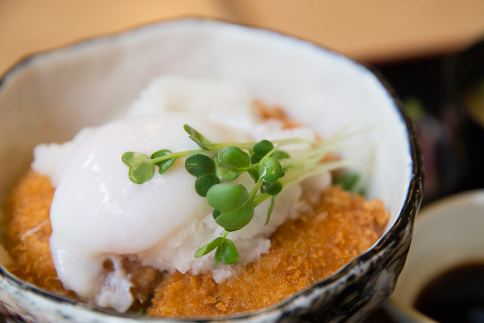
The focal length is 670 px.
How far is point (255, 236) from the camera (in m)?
0.21
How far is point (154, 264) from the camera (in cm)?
20.9
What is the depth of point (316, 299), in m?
0.17
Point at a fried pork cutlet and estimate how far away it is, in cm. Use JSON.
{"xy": [199, 291], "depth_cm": 20.2}
